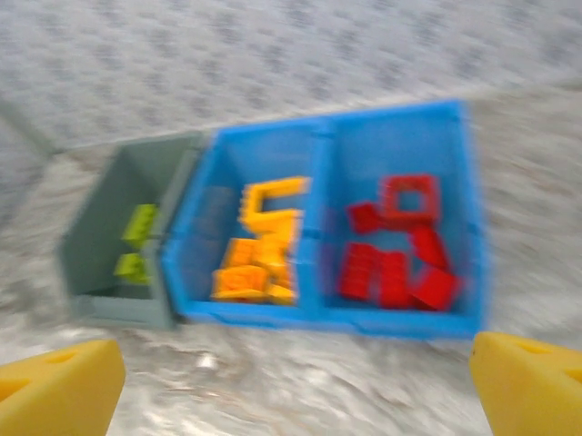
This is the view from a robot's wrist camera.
Which one would leave less free room on a small plate if set down on it, the blue tray at pixel 346,152 or the red lego at pixel 365,217?
A. the blue tray
B. the red lego

A

Photographed from the same distance, which would take up fewer pixels in the image, the red lego at pixel 365,217 or the blue tray at pixel 346,152?
A. the blue tray
B. the red lego

B

